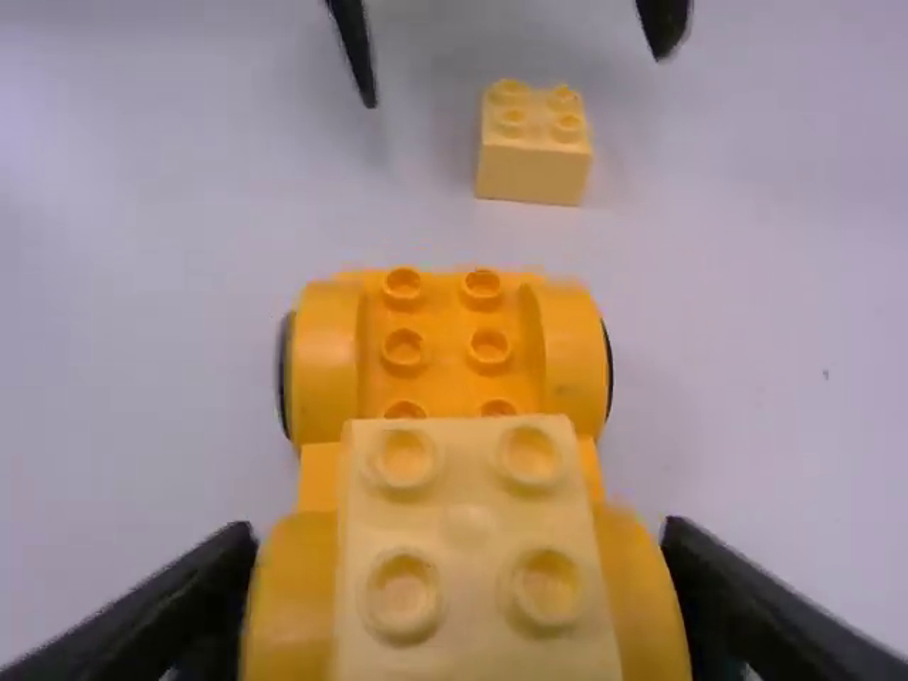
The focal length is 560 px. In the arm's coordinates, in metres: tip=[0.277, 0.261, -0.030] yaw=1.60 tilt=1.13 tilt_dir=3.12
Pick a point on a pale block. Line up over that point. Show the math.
Pale block: at (475, 545)
Going straight down, the gripper lands at: (459, 551)
Gap right in the picture ≈ 0.000 m
Gap up in the picture ≈ -0.009 m
Picture right, in the arm's axes = (cos(yaw), sin(yaw)) = (cos(1.60), sin(1.60)) = (-0.029, 1.000)
Picture up, in the arm's axes = (-sin(yaw), cos(yaw)) = (-1.000, -0.029)
Move = gap right × picture right + gap up × picture up = 0.000 × (-0.029, 1.000) + (-0.009) × (-1.000, -0.029) = (0.009, 0.000) m
New position = tip + move = (0.277, 0.261) + (0.009, 0.000) = (0.286, 0.261) m
Distance to move = √(0.009² + 0.000²) = 0.009 m
Lined up already (within 0.02 m)? 0.009 < 0.02, so yes
